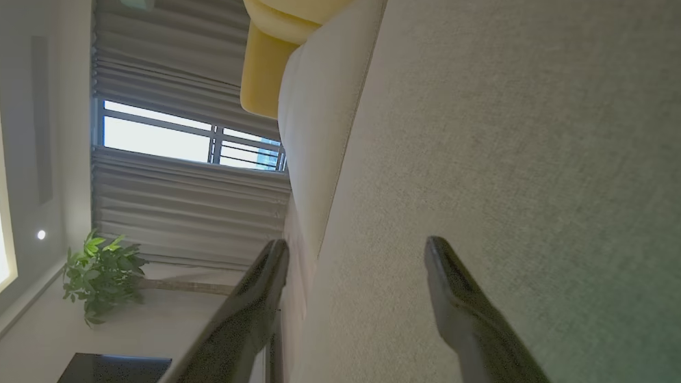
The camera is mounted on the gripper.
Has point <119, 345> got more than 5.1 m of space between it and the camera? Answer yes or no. No.
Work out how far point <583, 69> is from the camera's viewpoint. Around 0.12 m.
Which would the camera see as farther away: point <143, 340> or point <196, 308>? Point <196, 308>.
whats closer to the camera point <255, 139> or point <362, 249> Point <362, 249>.
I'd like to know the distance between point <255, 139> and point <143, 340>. Around 2.29 m.
